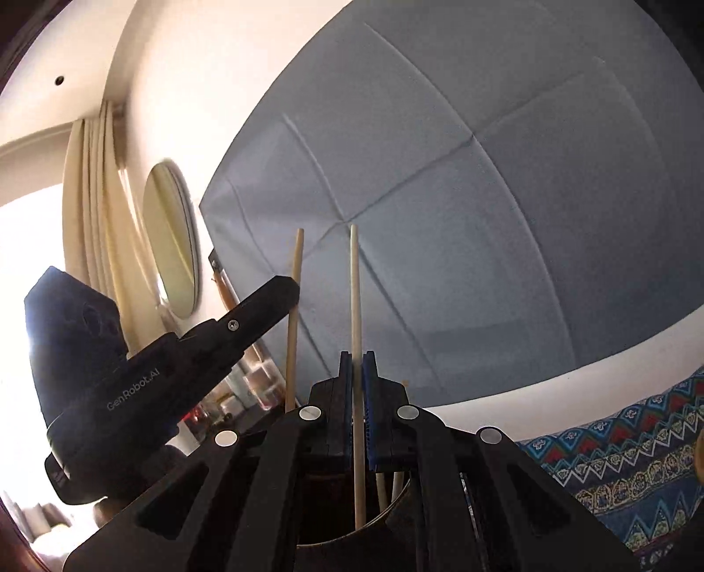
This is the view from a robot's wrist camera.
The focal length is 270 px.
- What's the distance between the surface at (x=491, y=402) and the surface at (x=361, y=239)? Roughly is fine.
- ~293 mm
- Out of the surface at (x=384, y=386) and the surface at (x=266, y=203), which is closer in?
- The nearer one is the surface at (x=384, y=386).
- Who's closer to the camera, the surface at (x=206, y=214) or the surface at (x=491, y=402)?
- Pretty sure it's the surface at (x=491, y=402).
- Tell me how far into the scene the surface at (x=290, y=388) sits, measured from the camera. Roughly is fine.
- That's 135 mm.
